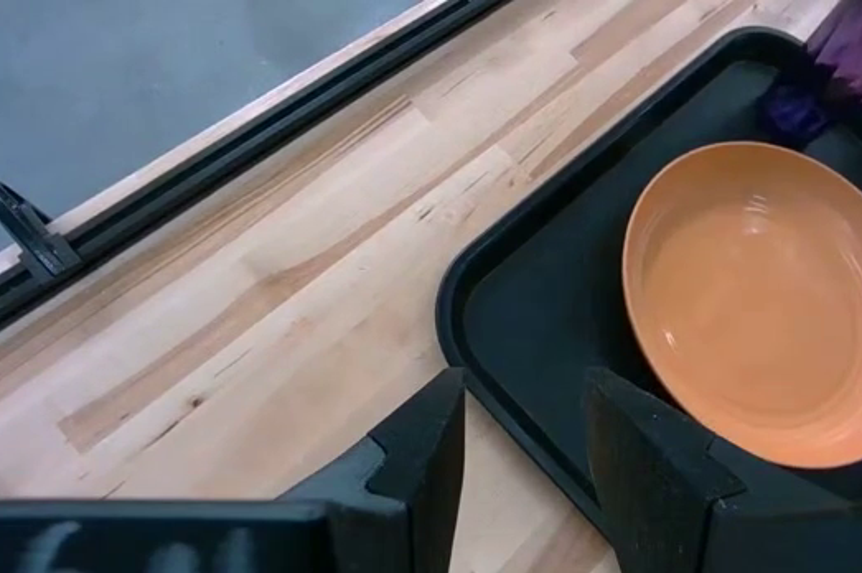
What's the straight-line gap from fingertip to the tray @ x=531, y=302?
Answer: 282 mm
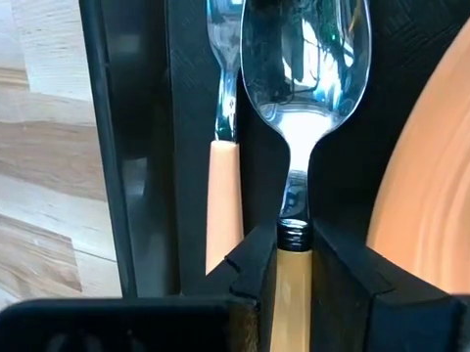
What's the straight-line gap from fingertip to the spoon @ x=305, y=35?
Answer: 62 mm
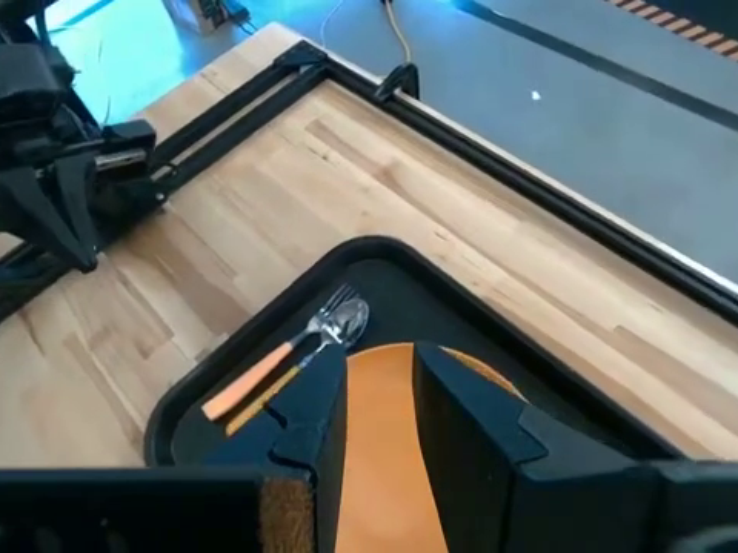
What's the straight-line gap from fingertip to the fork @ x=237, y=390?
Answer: 431 mm
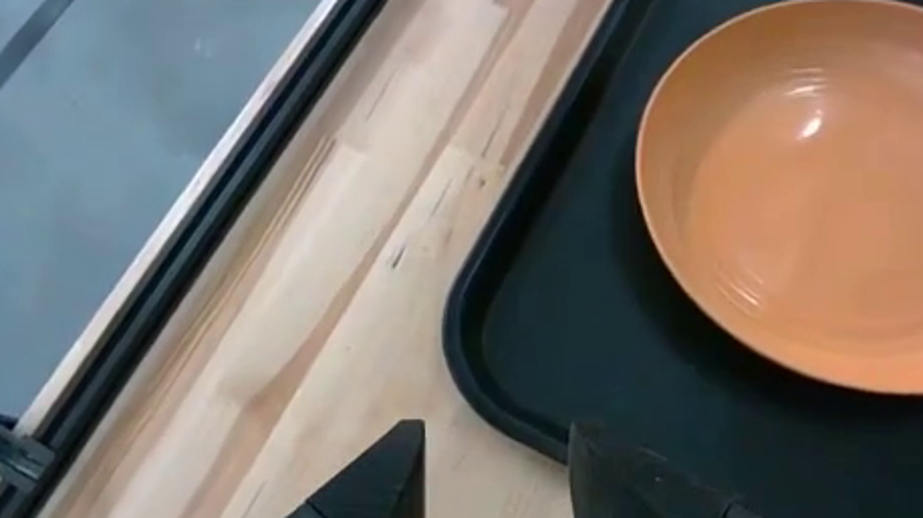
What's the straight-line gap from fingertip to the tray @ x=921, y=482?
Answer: 334 mm
